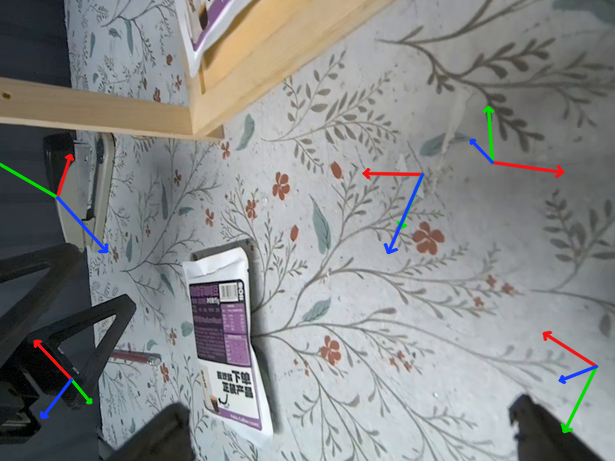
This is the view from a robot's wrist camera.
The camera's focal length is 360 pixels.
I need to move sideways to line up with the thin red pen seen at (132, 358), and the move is 25 cm left.
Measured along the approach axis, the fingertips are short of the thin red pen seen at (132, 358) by 23 cm.
